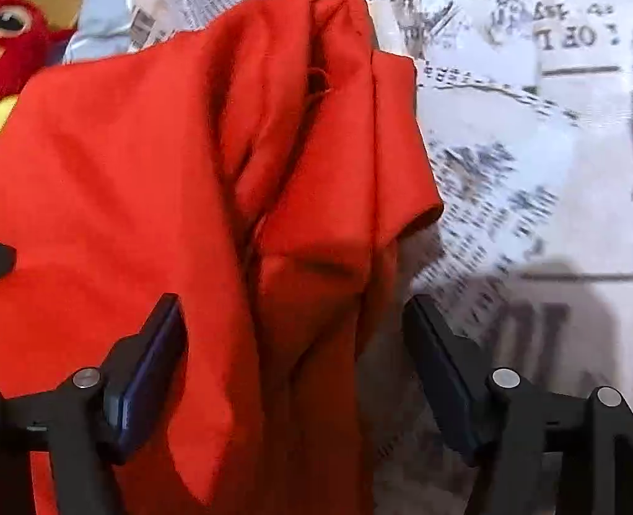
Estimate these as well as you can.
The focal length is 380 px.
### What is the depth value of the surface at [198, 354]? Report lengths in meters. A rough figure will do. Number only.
0.09

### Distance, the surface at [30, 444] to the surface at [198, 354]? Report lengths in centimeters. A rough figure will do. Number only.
5

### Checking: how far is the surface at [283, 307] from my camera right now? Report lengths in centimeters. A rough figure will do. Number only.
10

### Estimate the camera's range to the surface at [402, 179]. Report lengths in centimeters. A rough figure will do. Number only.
10

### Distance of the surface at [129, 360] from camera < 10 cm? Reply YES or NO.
YES.

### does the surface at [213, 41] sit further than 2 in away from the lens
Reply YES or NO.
YES.

